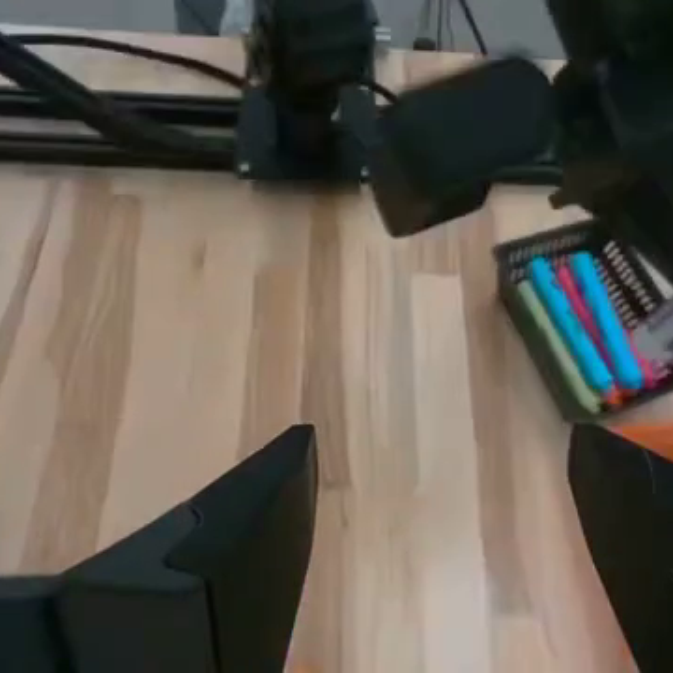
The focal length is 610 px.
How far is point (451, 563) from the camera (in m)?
0.420
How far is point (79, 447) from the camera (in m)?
0.433
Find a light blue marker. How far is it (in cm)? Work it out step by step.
Pixel: (597, 374)
Endpoints: (533, 261), (608, 394)
Size in pixels = sqrt((608 - 533)**2 + (394 - 261)**2) = 153 px
Real size ~ 12.4 cm
Distance from the camera = focal length * real size / size in pixels = 610 * 12.4 / 153 = 49.4 cm
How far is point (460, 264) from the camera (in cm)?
53.5
